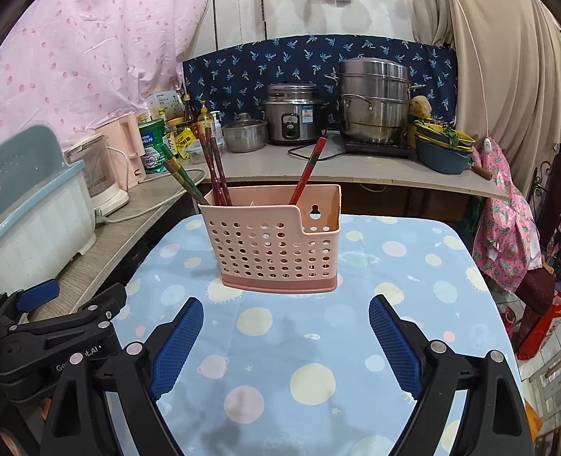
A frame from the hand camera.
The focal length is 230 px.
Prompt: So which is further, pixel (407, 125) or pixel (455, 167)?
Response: pixel (407, 125)

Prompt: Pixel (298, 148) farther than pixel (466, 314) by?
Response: approx. 62.7 centimeters

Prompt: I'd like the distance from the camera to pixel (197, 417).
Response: approx. 18.9 centimeters

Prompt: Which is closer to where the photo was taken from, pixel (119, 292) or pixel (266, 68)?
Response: pixel (119, 292)

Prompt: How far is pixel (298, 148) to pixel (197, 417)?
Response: approx. 88.5 centimeters

